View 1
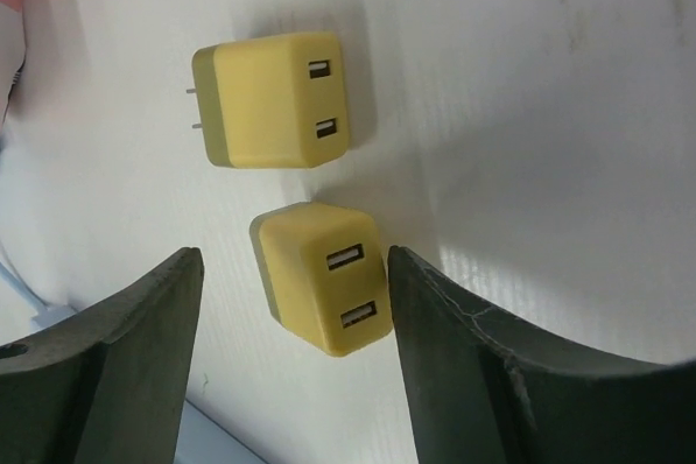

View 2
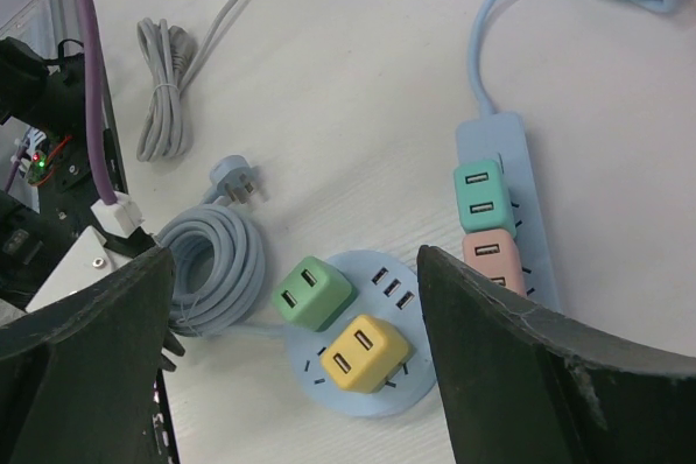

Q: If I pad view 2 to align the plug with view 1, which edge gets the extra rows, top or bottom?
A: bottom
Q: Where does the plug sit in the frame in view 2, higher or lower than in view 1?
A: lower
